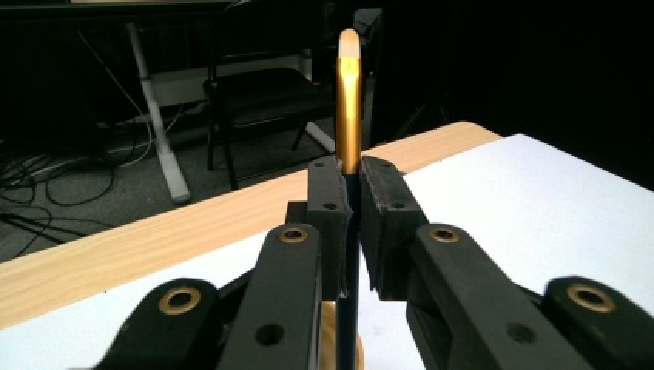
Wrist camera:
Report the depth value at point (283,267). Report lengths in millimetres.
Approx. 63 millimetres.

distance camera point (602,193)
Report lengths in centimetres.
Approx. 41.6 centimetres.

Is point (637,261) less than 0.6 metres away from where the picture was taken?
Yes.

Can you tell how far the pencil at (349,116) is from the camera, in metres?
Approx. 0.104 metres.

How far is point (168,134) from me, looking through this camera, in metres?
Approx. 1.749 metres.

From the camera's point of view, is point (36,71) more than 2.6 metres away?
No.

